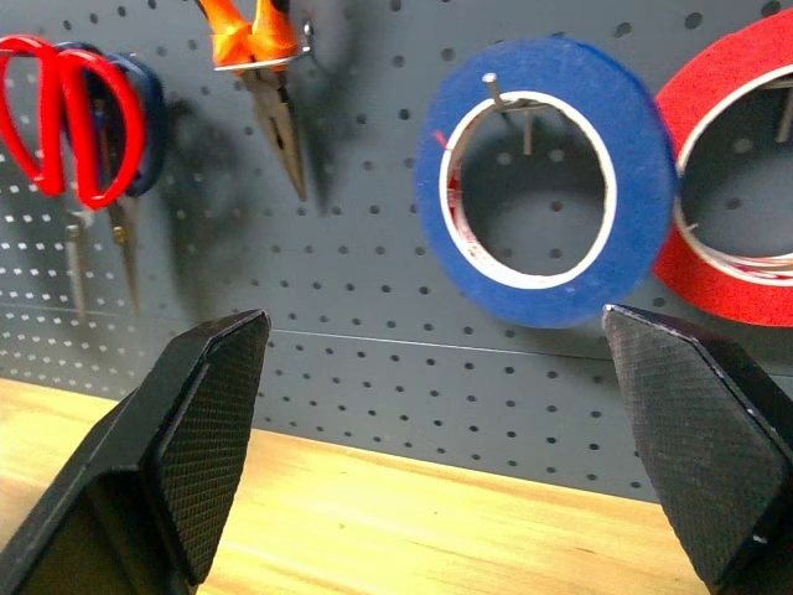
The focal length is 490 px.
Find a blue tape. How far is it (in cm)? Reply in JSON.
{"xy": [568, 71], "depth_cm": 16.6}
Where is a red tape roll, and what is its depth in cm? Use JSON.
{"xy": [745, 290], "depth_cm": 18.8}
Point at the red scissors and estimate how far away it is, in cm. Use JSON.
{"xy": [62, 81], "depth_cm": 24.1}
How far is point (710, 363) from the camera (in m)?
0.071
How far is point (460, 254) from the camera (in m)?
0.225
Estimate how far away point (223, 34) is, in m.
0.207
